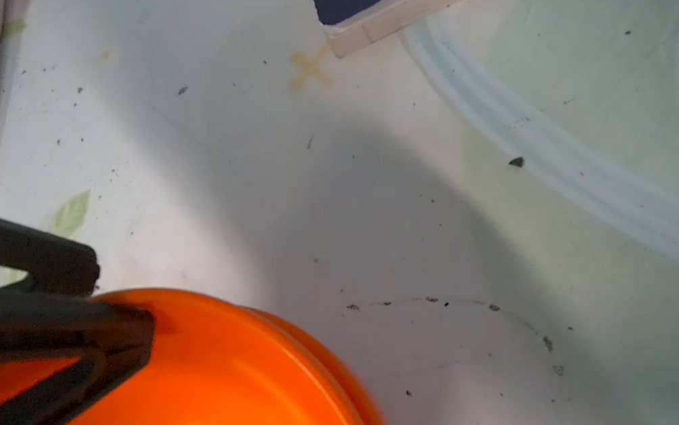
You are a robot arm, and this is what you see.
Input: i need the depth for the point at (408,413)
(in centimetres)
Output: Around 15.2 cm
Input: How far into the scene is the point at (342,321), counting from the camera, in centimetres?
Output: Around 16.9 cm
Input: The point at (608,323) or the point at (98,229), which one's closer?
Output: The point at (608,323)
